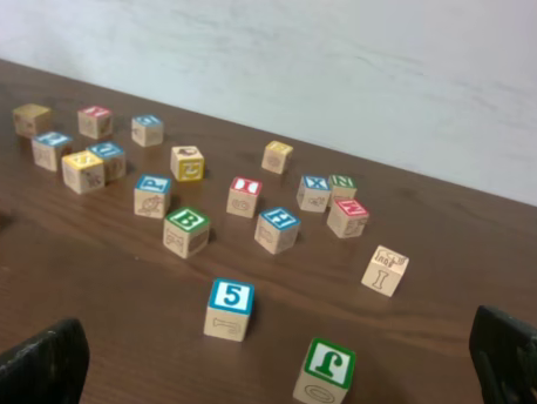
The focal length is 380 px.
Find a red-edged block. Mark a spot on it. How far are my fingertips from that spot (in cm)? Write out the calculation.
Where the fingertips would meet: pixel (268, 349), depth ≈ 9.5 cm
Red-edged block: pixel (245, 188), depth ≈ 39.9 cm
Ahead = object depth - fingertip depth = 39.9 - 9.5 = 30.4 cm
Right of the fingertips ≈ -2.4 cm
Down from the fingertips ≈ -5.7 cm
Straight-line distance = sqrt(ahead^2 + right^2 + down^2) = sqrt(30.4^2 + (-2.4)^2 + (-5.7)^2) = 31.0 cm
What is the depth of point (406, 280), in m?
0.374
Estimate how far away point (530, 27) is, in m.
0.468
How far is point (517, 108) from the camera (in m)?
0.516
